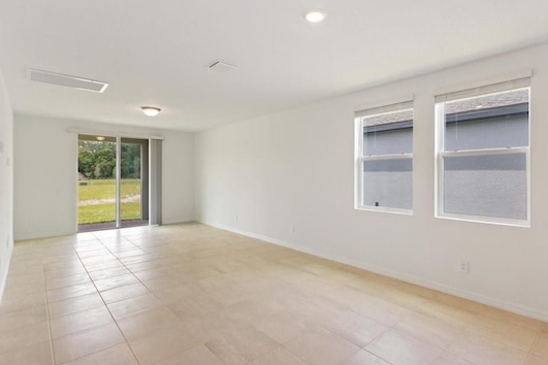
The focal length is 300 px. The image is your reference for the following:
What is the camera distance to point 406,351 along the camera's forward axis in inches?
83.2

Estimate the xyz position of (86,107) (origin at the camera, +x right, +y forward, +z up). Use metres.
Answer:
(-3.16, 5.22, 1.27)

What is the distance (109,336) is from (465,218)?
3443 mm

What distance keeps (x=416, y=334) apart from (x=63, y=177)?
6978 mm

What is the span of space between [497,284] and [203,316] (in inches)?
109

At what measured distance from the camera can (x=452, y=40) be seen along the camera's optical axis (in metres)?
2.45

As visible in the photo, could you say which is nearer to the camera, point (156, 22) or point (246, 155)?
point (156, 22)

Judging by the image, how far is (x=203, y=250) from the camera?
508 cm

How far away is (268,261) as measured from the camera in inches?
173

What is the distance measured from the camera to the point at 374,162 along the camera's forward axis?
156 inches

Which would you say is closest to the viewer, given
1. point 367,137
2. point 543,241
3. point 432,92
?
point 543,241

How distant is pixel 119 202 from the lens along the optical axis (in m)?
7.26

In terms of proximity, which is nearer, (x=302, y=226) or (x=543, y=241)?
(x=543, y=241)

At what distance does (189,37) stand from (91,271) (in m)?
3.26

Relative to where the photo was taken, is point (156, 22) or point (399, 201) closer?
point (156, 22)

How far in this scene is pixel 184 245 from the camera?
537cm

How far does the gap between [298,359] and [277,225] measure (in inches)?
133

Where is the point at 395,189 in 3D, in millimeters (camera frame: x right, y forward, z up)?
(1544, 3693, -82)

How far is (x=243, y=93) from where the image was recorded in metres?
4.19

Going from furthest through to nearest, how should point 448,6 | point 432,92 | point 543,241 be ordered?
point 432,92 → point 543,241 → point 448,6

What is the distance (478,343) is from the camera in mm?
2172

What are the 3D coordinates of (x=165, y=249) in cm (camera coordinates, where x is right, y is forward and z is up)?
(-180, 516, -111)

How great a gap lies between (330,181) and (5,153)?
439 cm
